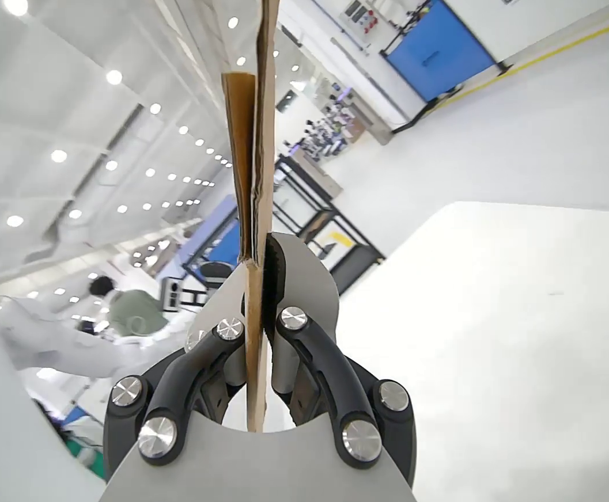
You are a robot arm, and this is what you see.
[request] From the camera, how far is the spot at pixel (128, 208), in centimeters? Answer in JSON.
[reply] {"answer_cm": 525.1}
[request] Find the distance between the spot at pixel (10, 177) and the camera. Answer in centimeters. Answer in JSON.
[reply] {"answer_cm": 268.7}
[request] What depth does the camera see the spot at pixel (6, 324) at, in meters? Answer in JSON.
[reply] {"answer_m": 0.386}
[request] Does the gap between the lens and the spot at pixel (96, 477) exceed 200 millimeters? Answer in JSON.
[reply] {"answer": true}
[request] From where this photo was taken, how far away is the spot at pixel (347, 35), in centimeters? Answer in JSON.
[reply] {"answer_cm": 354.5}
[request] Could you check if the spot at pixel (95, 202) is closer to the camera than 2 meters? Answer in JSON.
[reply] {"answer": false}
